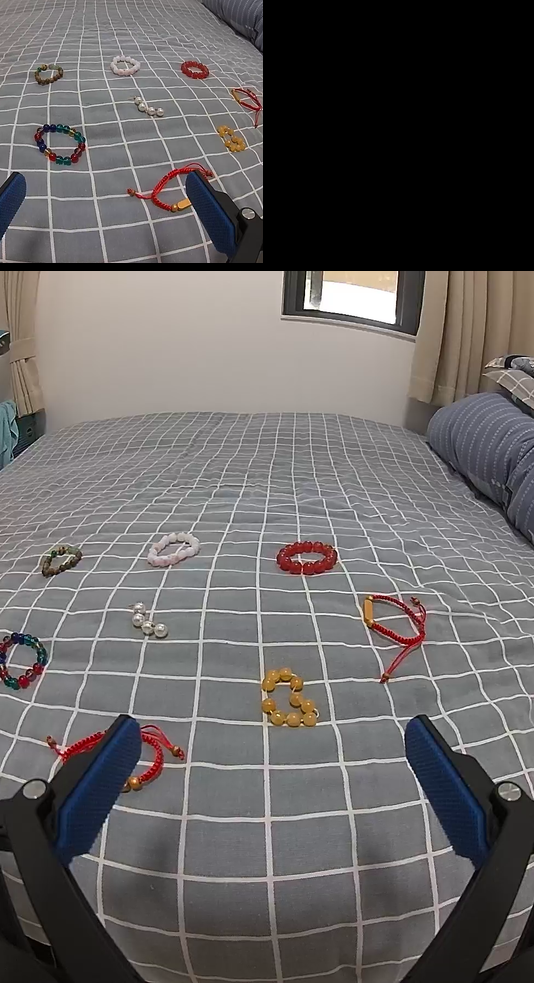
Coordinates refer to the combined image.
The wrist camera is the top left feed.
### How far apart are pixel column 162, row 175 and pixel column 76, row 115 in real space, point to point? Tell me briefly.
Around 14.4 centimetres, point to point.

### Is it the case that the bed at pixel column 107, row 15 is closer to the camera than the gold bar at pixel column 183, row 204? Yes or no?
No

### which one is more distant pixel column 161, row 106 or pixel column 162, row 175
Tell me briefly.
Pixel column 161, row 106.

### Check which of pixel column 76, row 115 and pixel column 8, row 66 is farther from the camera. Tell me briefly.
Pixel column 8, row 66, it's more distant.

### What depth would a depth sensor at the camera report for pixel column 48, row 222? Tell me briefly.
16.7 centimetres from the camera.

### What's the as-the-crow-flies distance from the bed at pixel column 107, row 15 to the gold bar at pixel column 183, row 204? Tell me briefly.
Straight line: 72.7 centimetres.

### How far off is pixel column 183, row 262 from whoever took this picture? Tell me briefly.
15.5 centimetres from the camera.

